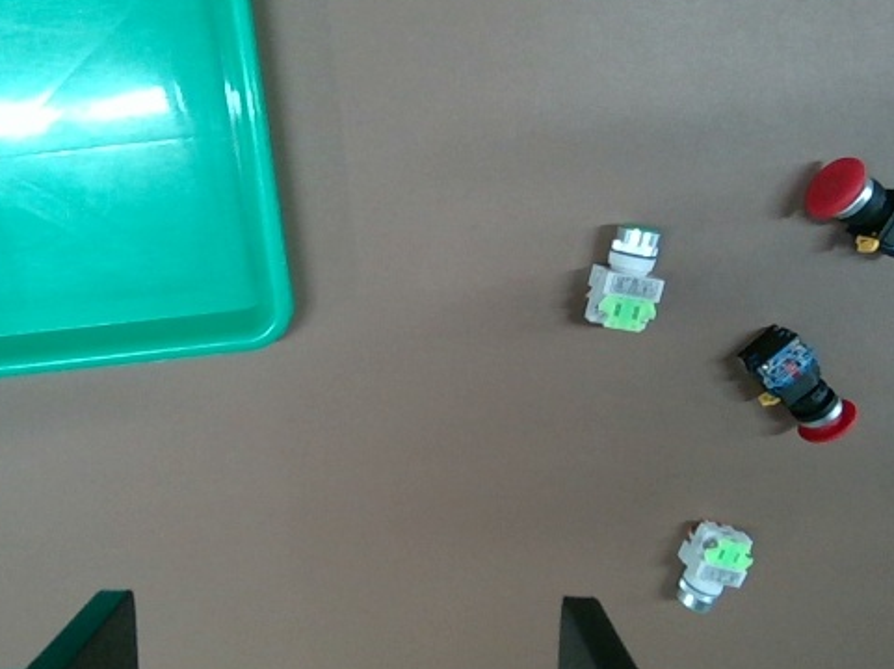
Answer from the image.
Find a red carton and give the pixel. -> not in the image
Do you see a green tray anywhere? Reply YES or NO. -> YES
